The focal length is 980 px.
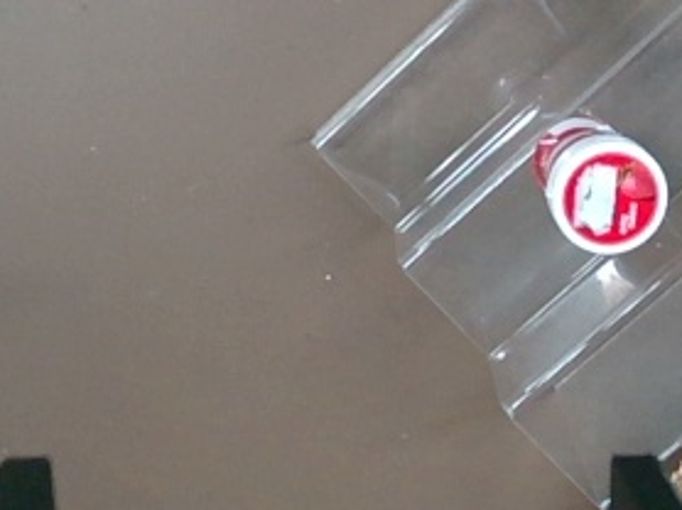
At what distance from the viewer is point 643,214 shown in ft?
1.344

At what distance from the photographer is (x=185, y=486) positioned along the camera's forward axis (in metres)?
0.687

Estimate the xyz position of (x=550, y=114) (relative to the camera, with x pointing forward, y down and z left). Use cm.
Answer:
(58.7, -8.6, -12.9)

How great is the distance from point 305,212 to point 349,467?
0.178m

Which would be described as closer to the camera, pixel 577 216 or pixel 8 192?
pixel 577 216

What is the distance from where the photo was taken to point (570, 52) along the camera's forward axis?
1.916 feet

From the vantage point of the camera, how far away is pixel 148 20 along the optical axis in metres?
0.599

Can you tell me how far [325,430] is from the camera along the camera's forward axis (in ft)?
2.199

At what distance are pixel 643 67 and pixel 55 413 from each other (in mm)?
443

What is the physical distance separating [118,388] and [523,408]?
0.283 metres

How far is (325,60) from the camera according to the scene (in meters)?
0.598

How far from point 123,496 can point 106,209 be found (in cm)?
19.8

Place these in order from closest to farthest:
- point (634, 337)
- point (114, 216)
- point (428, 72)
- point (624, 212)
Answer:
point (624, 212) → point (634, 337) → point (428, 72) → point (114, 216)

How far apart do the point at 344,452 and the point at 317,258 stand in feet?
0.445

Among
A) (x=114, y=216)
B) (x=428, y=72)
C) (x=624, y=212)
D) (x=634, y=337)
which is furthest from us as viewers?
(x=114, y=216)

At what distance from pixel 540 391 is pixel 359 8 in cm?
25.1

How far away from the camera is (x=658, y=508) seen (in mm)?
125

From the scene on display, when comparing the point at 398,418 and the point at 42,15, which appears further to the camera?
the point at 398,418

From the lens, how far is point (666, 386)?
1.754 ft

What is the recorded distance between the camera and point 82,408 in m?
0.675

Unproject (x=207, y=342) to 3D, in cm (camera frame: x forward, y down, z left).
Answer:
(65.7, 5.6, 8.7)

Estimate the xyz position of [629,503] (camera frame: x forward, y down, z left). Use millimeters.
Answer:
(129, 32, -37)

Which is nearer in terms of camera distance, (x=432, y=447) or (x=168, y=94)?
(x=168, y=94)
